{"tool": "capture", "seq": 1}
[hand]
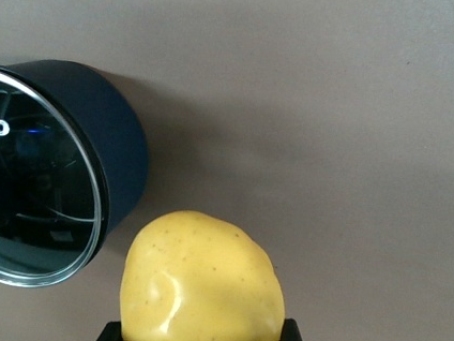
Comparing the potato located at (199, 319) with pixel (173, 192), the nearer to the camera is the potato located at (199, 319).
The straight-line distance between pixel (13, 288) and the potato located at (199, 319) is forty-two centimetres.
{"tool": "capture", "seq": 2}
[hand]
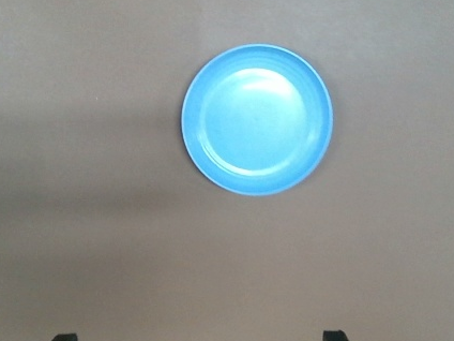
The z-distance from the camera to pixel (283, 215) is sixty centimetres.
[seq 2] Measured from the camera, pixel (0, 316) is sixty-four centimetres away.
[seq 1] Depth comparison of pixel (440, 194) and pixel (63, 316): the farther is pixel (63, 316).
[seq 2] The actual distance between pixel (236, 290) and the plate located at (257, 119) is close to twenty-six centimetres.
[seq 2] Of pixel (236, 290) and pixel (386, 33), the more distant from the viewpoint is pixel (236, 290).
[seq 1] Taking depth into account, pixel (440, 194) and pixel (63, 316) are forty centimetres apart.
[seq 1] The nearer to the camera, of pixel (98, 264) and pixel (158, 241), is pixel (158, 241).
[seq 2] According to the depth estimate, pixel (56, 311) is sixty-four centimetres from the camera.
